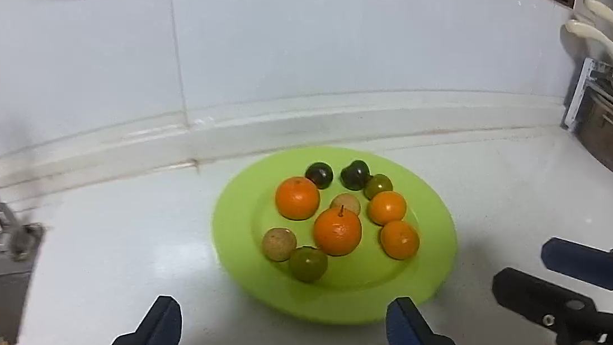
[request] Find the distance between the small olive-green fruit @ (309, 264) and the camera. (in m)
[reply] 0.254 m
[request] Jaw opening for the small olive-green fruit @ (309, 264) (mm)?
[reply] 28 mm
